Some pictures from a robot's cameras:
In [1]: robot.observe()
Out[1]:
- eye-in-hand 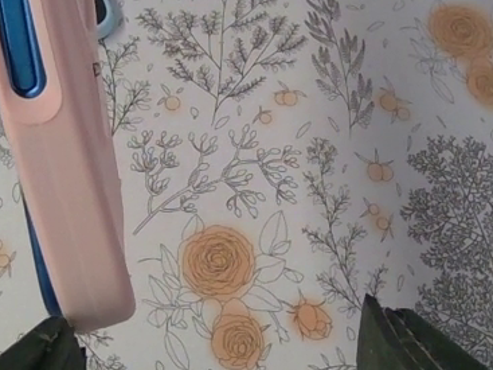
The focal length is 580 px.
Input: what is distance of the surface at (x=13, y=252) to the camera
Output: About 29.7 cm.
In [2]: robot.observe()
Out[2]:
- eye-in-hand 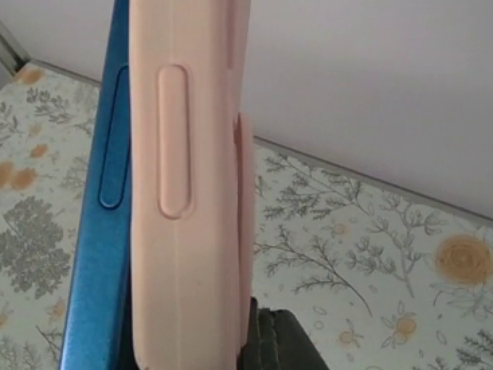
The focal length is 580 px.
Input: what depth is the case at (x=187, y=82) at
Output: About 6.6 cm.
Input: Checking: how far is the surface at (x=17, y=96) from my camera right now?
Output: About 72.2 cm.
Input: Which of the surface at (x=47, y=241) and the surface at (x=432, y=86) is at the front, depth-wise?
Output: The surface at (x=432, y=86).
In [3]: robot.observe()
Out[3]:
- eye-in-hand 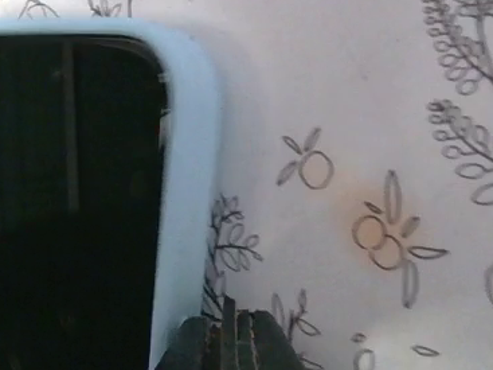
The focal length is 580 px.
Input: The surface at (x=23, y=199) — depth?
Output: About 10.8 cm.
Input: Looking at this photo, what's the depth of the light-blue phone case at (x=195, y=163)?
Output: About 9.7 cm.
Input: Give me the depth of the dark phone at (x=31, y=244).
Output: About 10.8 cm.
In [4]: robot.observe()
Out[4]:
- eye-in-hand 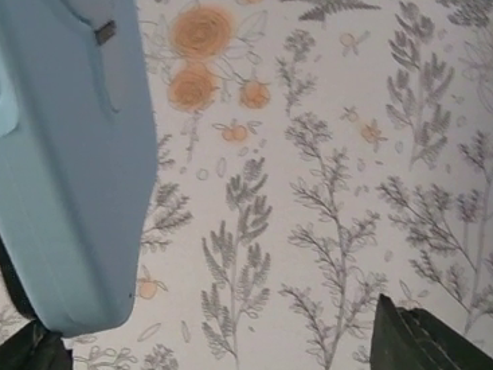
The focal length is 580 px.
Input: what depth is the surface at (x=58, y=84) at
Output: About 8.1 cm.
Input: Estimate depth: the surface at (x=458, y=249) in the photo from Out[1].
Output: About 32.5 cm.
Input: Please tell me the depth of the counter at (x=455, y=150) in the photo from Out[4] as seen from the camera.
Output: About 31.3 cm.
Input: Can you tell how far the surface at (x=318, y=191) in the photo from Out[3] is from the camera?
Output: About 9.3 cm.
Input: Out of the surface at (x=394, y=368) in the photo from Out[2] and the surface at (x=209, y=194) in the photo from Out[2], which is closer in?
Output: The surface at (x=209, y=194) in the photo from Out[2].
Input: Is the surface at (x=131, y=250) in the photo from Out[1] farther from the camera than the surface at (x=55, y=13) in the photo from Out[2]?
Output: No.
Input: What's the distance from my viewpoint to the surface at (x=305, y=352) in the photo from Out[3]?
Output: About 9.6 cm.
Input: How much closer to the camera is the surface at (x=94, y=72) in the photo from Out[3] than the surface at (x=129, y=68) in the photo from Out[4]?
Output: 2.3 cm.
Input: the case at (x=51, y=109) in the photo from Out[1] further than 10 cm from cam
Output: No.
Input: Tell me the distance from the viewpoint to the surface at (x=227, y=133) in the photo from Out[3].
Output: About 10.0 cm.
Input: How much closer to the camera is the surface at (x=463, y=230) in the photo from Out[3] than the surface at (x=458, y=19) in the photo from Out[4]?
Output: 25.9 cm.
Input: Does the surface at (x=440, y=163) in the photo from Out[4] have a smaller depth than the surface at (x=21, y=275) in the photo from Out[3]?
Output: No.
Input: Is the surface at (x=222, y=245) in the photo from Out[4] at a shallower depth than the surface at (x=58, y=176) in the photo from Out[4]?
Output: No.
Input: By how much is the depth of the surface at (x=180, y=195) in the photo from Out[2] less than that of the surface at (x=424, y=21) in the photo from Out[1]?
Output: 30.9 cm.
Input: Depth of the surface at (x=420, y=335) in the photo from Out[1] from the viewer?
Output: About 8.3 cm.
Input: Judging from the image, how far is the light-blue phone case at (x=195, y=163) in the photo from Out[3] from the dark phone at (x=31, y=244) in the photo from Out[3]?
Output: About 3.7 cm.
